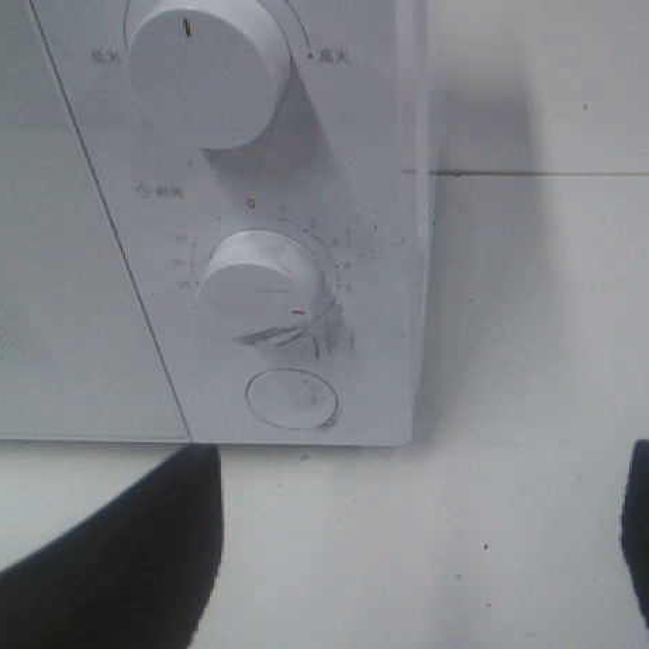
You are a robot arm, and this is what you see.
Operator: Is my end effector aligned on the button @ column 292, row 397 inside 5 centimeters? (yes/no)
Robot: No.
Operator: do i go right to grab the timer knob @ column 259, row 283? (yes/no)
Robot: No.
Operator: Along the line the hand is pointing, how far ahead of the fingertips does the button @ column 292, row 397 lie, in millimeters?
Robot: Approx. 146 millimeters.
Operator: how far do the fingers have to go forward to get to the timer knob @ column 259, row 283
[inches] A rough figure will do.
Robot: Approx. 4 inches.
